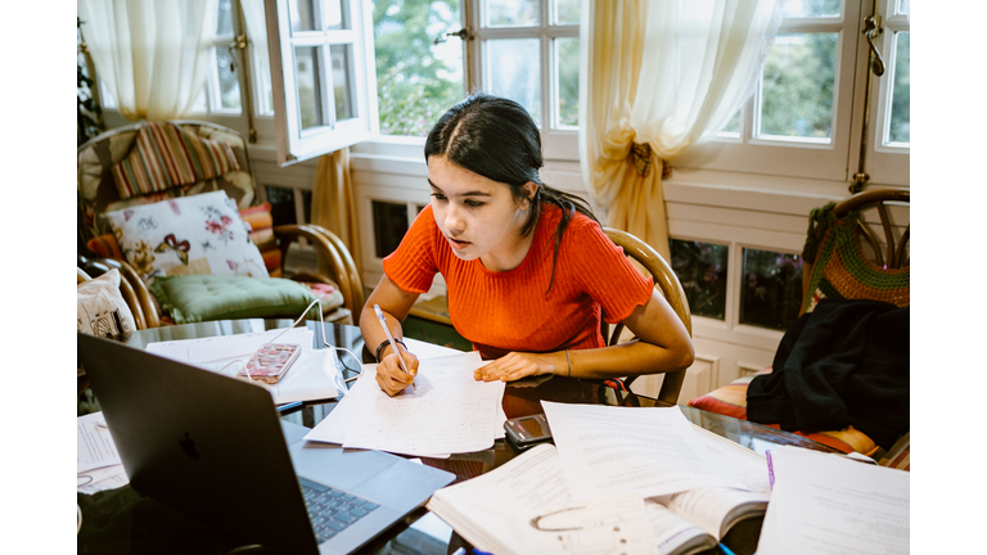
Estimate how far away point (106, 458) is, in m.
1.032
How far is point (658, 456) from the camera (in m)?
0.967
